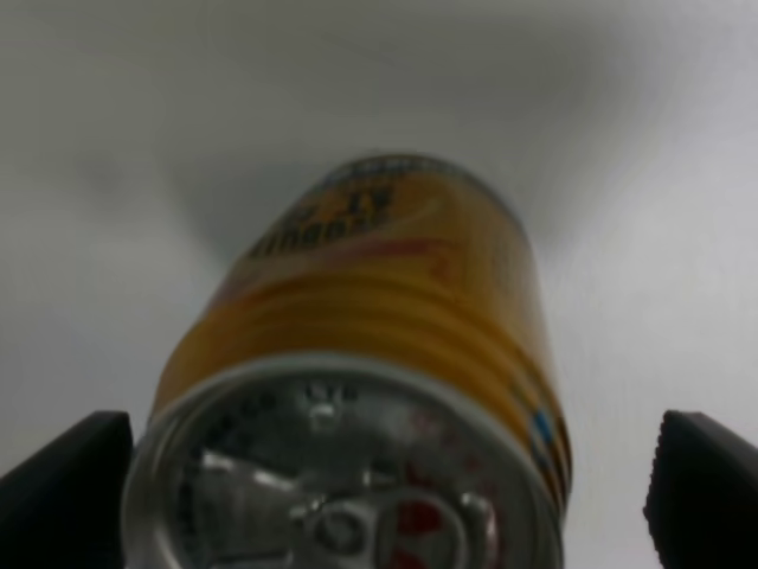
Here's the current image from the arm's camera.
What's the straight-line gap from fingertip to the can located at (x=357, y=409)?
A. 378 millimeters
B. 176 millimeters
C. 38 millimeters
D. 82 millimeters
C.
